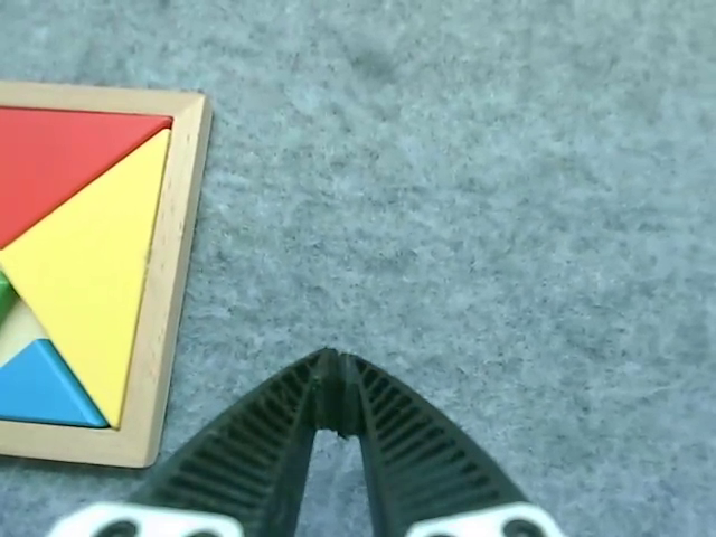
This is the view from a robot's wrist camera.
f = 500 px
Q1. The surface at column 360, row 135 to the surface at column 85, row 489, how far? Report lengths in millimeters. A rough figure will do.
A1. About 139mm, straight-line.

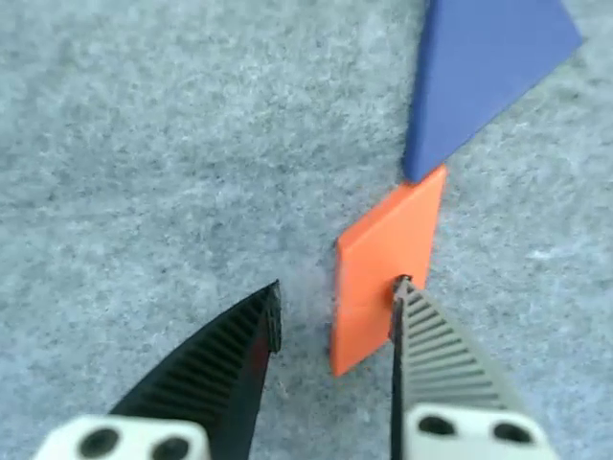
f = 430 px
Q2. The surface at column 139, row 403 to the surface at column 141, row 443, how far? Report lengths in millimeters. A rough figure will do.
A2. About 14mm, straight-line.

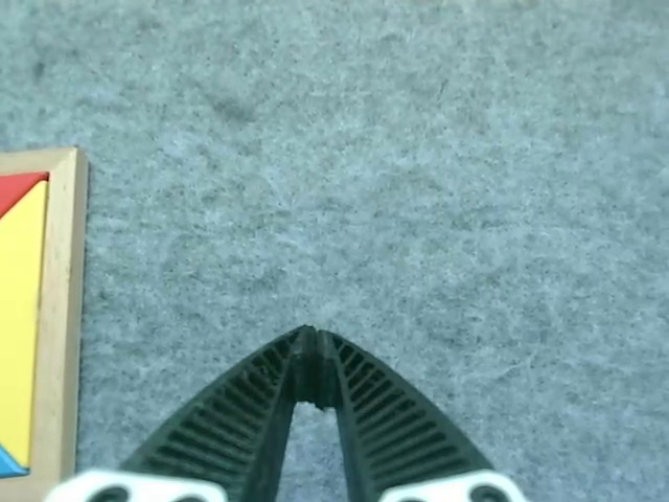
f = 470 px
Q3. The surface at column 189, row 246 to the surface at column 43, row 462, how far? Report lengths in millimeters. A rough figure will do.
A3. About 79mm, straight-line.

